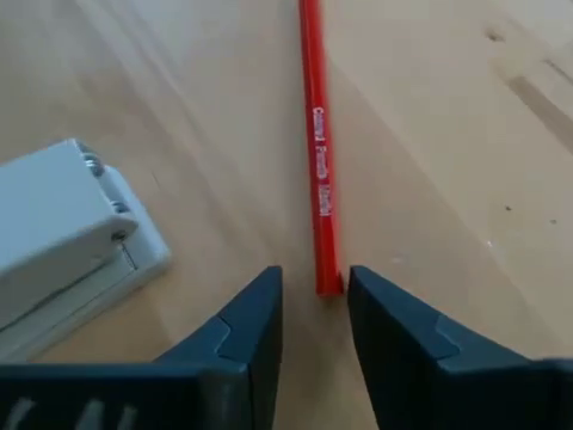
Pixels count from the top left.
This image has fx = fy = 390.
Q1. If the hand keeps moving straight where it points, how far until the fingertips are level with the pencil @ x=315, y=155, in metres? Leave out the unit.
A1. 0.022

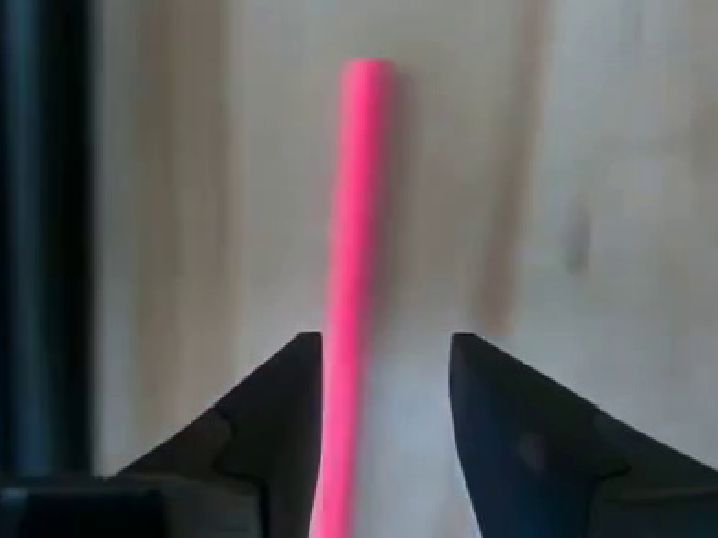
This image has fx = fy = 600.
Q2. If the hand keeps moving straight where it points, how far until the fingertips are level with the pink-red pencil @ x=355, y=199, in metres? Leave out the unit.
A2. 0.027

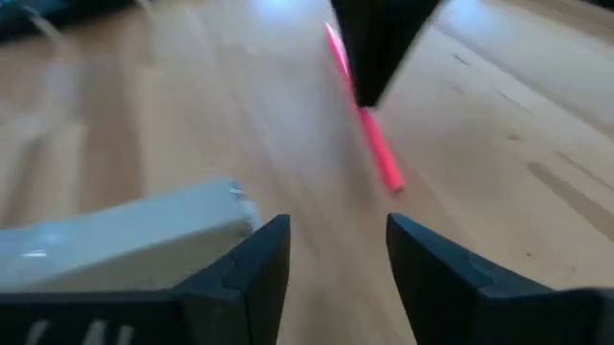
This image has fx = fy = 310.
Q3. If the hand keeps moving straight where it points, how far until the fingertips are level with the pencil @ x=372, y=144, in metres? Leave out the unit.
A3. 0.073

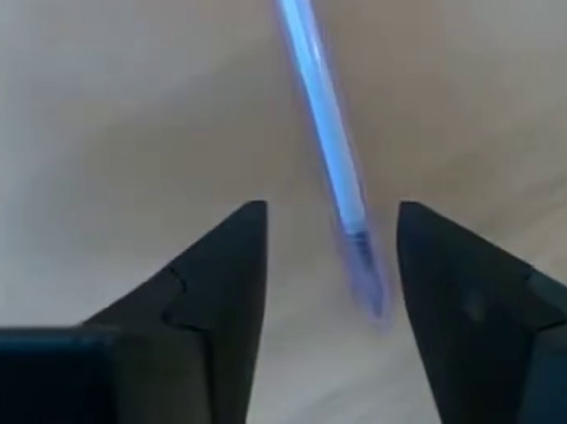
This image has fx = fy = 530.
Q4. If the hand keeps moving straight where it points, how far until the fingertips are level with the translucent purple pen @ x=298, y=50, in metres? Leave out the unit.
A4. 0.018

